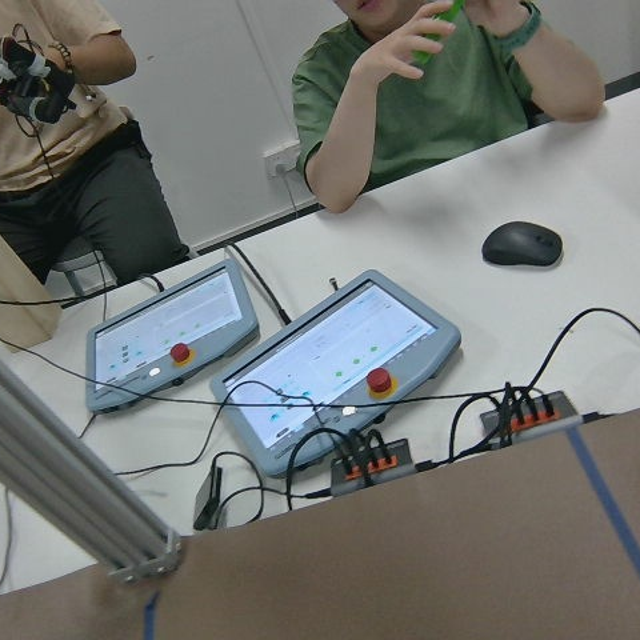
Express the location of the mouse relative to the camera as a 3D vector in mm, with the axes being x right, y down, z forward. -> (292, -101, 834)
